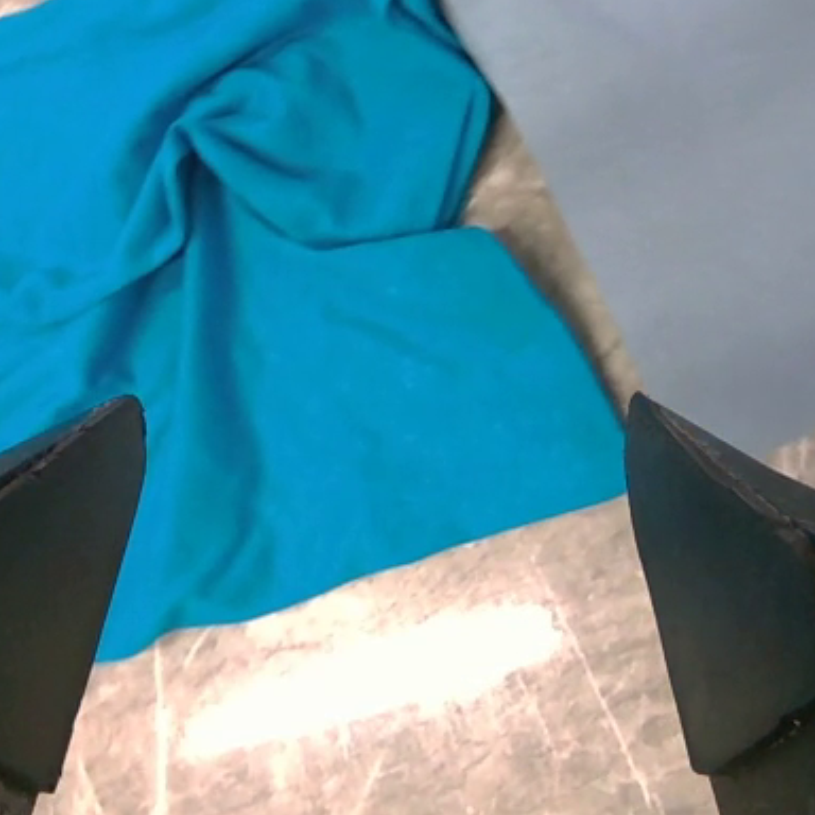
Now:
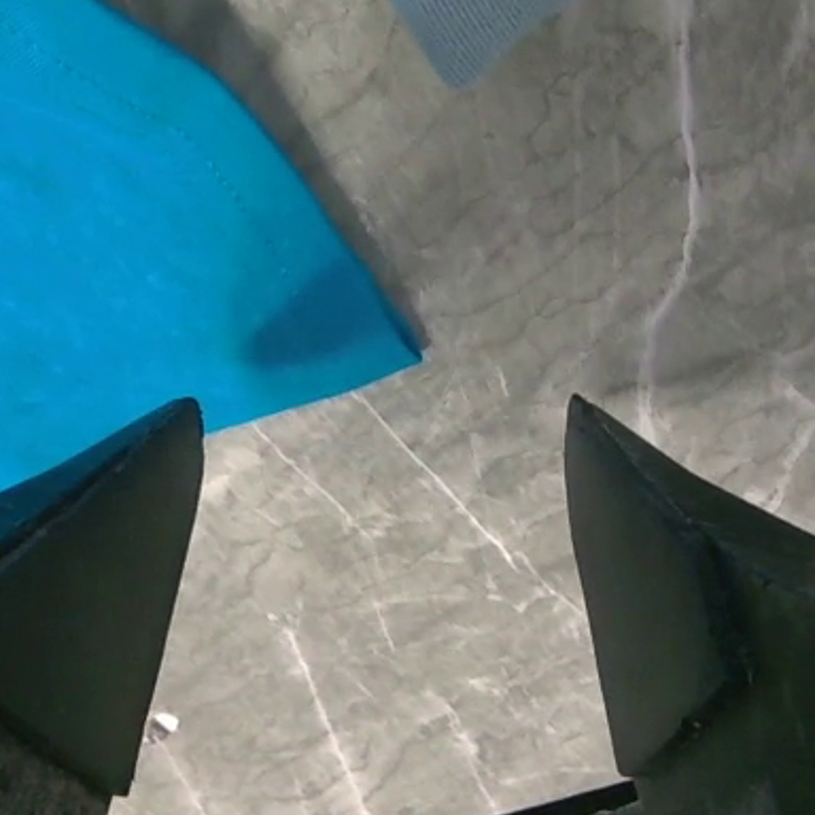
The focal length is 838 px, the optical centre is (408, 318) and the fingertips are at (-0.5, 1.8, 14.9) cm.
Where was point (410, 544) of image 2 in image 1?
[583, 769]
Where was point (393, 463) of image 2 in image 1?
[588, 704]
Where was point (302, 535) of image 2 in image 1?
[513, 745]
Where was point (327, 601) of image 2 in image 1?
[513, 806]
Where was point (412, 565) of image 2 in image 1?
[580, 788]
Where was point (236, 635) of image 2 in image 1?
out of view
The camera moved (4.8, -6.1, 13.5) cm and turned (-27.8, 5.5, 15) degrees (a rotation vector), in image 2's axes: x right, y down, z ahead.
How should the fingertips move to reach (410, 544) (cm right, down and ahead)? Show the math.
In image 1: (583, 769)
Lens distortion: small
Without the rotation = (583, 769) rotated by (27.8, -5.5, -15) degrees = (532, 284)
Shift in y = 284 - 544 = -260 px
Pixels from centre = 284 - 318 = -34 px
Depth = (focal length * move down - pixels from centre * move ahead) / shift = (838 * (-6.1) - (-34) * 13.5) / (-260) = (-5111.8 - (-459)) / (-260) = -4652.8 / (-260) = 17.9 cm
Right of the camera = (x - centre x) * depth / focal length = (410 - 408) * 17.9 / 838 = 0.0 cm
Down from the camera = (y - centre y) * depth / focal length = (544 - 318) * 17.9 / 838 = 4.8 cm
Offset = (right, down, depth) - fingertips = (0.0, 4.8, 17.9) - (-0.5, 1.8, 14.9) = (0.5, 3.0, 3.0) cm
Is that point where the fingertips would close? no
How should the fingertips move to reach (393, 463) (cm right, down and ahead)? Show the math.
In image 1: (588, 704)
Lens distortion: small
Without the rotation = (588, 704) rotated by (27.8, -5.5, -15) degrees = (528, 232)
Shift in y = 232 - 463 = -231 px
Pixels from centre = 232 - 318 = -86 px
Depth = (focal length * move down - pixels from centre * move ahead) / shift = (838 * (-6.1) - (-86) * 13.5) / (-231) = (-5111.8 - (-1161)) / (-231) = -3950.8 / (-231) = 17.1 cm
Right of the camera = (x - centre x) * depth / focal length = (393 - 408) * 17.1 / 838 = -0.3 cm
Down from the camera = (y - centre y) * depth / focal length = (463 - 318) * 17.1 / 838 = 3.0 cm
Offset = (right, down, depth) - fingertips = (-0.3, 3.0, 17.1) - (-0.5, 1.8, 14.9) = (0.2, 1.2, 2.2) cm
Is that point where the fingertips would close? no
